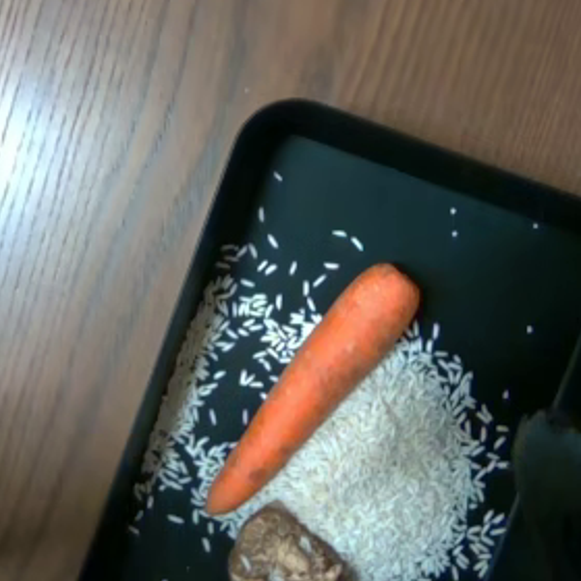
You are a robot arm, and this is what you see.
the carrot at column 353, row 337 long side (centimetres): 13.6
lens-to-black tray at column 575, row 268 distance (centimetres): 29.8
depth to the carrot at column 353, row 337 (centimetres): 27.7
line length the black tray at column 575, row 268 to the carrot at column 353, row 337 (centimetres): 10.9
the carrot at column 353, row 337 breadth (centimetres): 2.6
